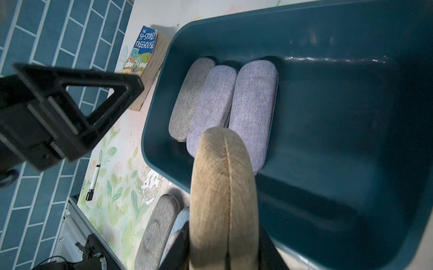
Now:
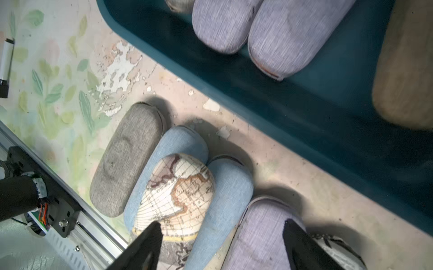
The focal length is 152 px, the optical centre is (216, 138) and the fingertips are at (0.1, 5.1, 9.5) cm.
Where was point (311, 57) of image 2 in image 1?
[264, 159]
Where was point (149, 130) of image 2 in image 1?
[169, 213]
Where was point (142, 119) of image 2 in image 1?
[165, 206]
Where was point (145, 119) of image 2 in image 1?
[167, 205]
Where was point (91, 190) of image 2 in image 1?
[135, 263]
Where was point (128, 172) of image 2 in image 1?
[158, 245]
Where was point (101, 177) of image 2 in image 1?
[141, 251]
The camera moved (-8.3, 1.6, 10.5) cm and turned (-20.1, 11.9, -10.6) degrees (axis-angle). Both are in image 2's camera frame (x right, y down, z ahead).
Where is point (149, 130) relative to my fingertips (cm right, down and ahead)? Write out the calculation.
Same point in image 1: (169, 213)
Lens distortion: small
Corrected for the turn = (169, 213) rotated by (20.1, -11.9, 10.6) degrees = (129, 146)
Shift in x = 129 - 149 = -20 px
Pixels from centre = 129 - 216 = -87 px
Depth = (focal length * move right - pixels from centre * move ahead) / shift = (152 * (-8.3) - (-87) * 10.5) / (-20) = (-1261.6 - (-913.5)) / (-20) = -348.1 / (-20) = 17.4 cm
Right of the camera = (x - centre x) * depth / focal length = (149 - 216) * 17.4 / 152 = -7.7 cm
Down from the camera = (y - centre y) * depth / focal length = (130 - 138) * 17.4 / 152 = -0.9 cm
From the fingertips = (right, down, depth) - fingertips = (-7.7, -0.9, 17.4) - (0.1, 5.1, 9.5) = (-7.8, -6.0, 7.9) cm
Between the fingers? no
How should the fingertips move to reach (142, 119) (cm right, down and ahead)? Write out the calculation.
Same point in image 1: (165, 206)
Lens distortion: small, but non-square pixels can throw off triangulation
Depth ~ 18.3 cm
Right of the camera ~ -8.9 cm
Down from the camera ~ -2.1 cm
From the fingertips = (right, down, depth) - fingertips = (-8.9, -2.1, 18.3) - (0.1, 5.1, 9.5) = (-9.0, -7.2, 8.8) cm
Between the fingers? no
